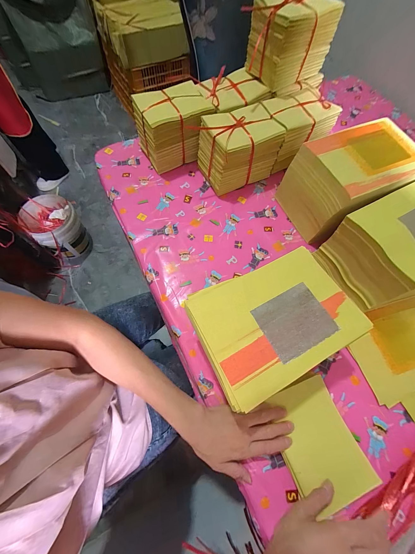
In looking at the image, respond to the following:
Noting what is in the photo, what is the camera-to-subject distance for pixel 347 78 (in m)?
0.782

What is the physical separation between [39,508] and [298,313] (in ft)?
1.121

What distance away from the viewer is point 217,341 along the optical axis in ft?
1.024

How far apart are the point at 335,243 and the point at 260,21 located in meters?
0.498

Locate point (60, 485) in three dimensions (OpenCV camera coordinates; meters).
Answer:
(-0.128, 0.182, 0.195)

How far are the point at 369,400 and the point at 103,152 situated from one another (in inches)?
32.94

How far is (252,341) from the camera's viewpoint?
1.033ft

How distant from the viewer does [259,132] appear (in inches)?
19.80

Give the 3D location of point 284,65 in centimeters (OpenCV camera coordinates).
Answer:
(17.6, -48.4, 51.0)

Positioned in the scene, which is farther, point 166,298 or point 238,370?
point 166,298

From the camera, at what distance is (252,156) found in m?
0.517

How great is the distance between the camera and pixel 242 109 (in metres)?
0.527

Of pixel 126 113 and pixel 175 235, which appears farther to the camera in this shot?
pixel 126 113

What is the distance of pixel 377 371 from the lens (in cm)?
42.6

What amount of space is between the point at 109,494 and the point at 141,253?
523 mm

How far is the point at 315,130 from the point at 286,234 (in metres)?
0.266

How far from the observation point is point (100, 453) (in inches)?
12.53

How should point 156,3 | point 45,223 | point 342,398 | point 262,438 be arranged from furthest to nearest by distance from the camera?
point 156,3 → point 45,223 → point 342,398 → point 262,438

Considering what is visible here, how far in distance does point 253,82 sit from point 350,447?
78.5 cm

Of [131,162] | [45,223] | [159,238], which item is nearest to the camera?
[159,238]

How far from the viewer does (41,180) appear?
1.467 meters

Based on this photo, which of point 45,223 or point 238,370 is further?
point 45,223

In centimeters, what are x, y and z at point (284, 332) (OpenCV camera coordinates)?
(11.2, 8.2, 32.7)
